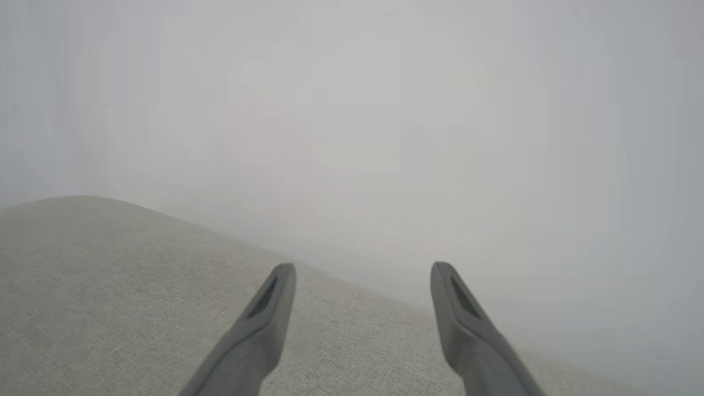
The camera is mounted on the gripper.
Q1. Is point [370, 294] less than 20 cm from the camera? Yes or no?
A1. no

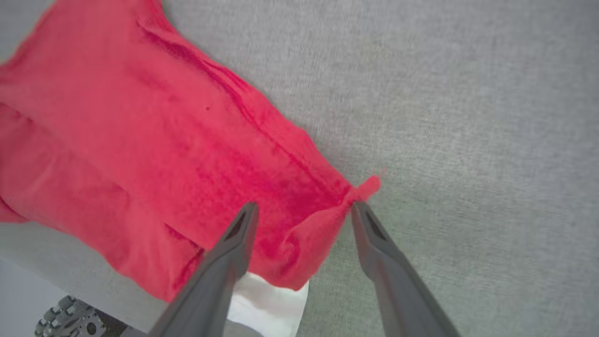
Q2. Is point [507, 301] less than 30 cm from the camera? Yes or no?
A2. yes

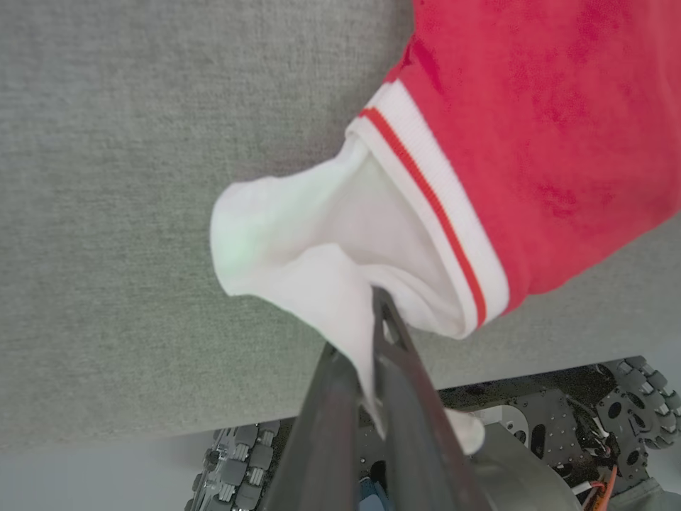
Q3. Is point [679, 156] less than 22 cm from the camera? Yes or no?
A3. yes

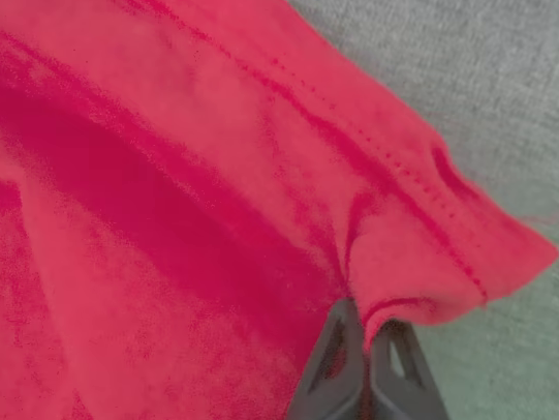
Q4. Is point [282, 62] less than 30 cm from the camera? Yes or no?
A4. yes

